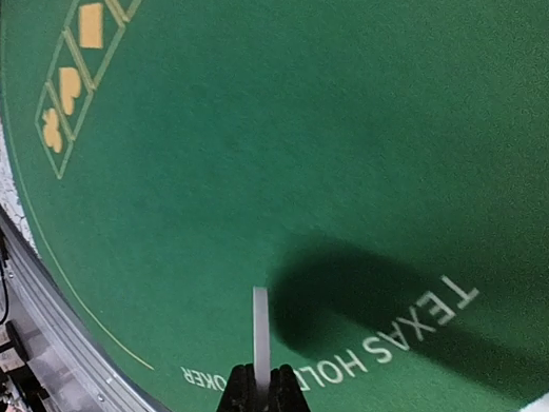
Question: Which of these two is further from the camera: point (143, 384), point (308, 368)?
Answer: point (143, 384)

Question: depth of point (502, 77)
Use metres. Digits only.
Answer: 0.068

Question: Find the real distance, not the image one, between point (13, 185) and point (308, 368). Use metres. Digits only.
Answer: 0.365

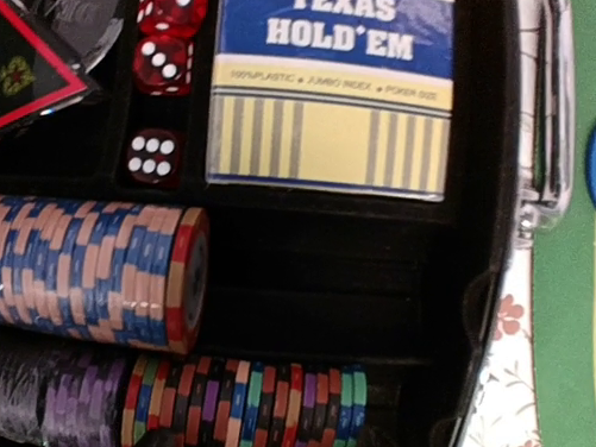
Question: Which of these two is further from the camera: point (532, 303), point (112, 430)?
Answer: point (532, 303)

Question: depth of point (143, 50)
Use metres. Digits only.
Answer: 0.102

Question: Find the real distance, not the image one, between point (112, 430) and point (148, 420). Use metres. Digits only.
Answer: 0.013

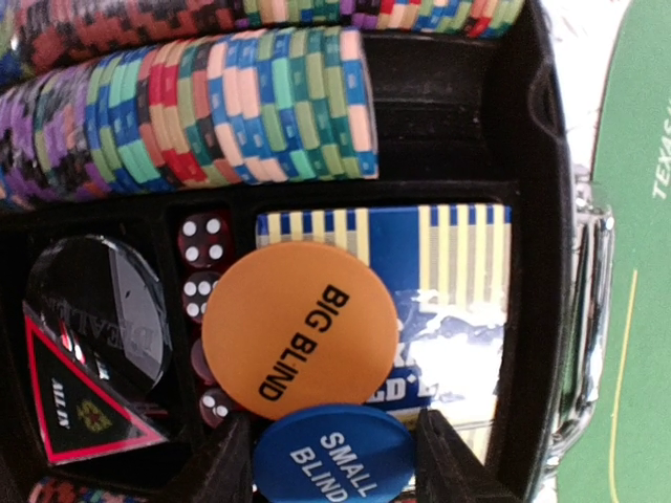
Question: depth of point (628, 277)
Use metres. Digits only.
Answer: 0.118

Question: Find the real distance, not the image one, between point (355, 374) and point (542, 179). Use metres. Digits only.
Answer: 0.070

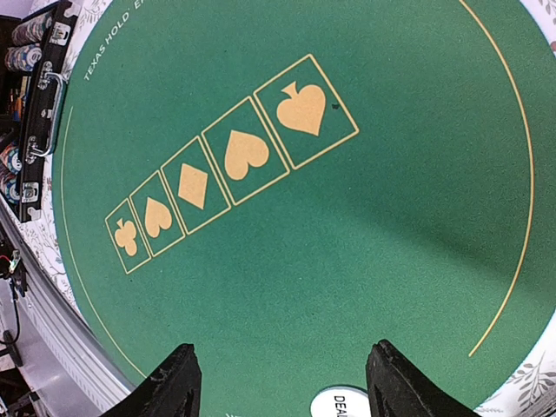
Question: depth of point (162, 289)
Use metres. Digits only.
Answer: 0.220

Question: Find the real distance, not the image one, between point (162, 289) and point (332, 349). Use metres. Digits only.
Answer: 0.140

